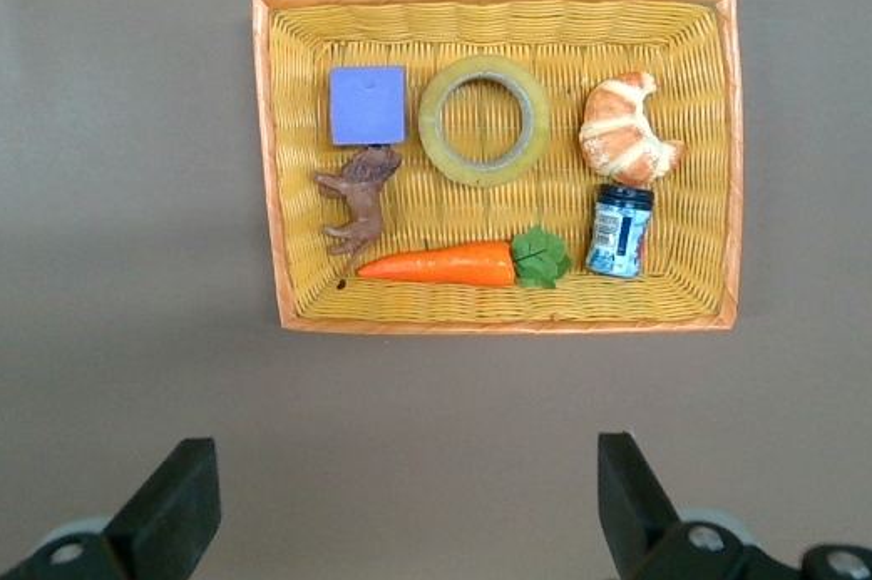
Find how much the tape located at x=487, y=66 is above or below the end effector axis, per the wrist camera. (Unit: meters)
0.138 meters up
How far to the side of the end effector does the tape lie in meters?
0.046 meters right
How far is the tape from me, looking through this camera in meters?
0.565 meters
